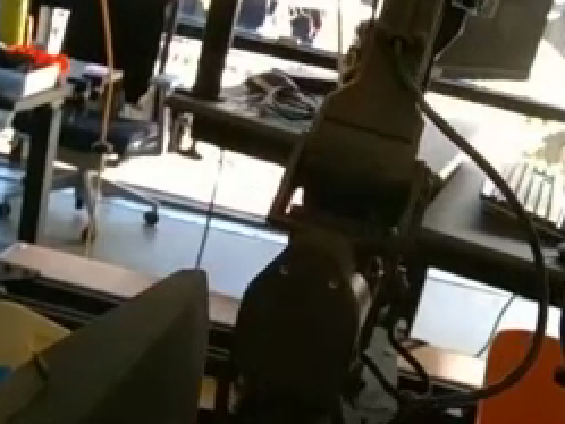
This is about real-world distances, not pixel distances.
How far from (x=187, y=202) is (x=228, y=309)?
2673mm

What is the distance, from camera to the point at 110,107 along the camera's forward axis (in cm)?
269.4

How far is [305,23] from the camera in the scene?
10.224 ft

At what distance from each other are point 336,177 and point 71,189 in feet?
9.822

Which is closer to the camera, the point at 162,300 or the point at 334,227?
the point at 162,300

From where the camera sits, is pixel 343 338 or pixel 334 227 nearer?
pixel 343 338

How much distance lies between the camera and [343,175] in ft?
1.431

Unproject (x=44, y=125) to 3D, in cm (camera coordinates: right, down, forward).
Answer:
(-73.4, -26.8, 228.3)

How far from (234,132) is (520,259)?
48.5 cm

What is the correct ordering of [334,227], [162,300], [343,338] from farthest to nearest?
[334,227] → [343,338] → [162,300]

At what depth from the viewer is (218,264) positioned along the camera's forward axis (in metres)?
3.073

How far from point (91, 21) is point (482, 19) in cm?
217.2

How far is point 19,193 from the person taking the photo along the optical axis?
3.479 m

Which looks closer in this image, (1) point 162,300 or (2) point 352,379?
(1) point 162,300

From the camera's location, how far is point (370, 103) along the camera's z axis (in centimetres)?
45.3

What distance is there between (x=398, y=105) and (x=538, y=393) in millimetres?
340

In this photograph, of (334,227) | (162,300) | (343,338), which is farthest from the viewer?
(334,227)

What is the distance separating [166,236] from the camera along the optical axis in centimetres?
325.5

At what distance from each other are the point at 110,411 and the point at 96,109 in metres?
2.701

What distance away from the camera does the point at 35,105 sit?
6.889 feet

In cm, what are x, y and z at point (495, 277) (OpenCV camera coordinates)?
(30.6, 9.4, 104.4)

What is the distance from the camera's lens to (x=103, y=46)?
2.909m

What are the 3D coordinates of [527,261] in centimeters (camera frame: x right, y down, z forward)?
(35.0, 7.1, 103.4)
